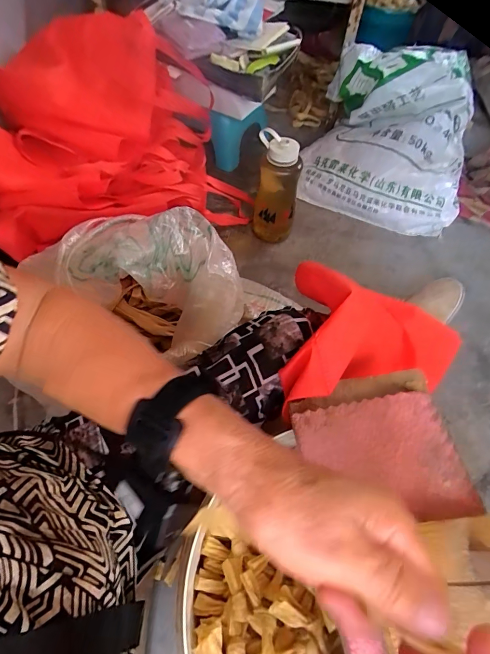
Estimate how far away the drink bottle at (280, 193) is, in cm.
88.0
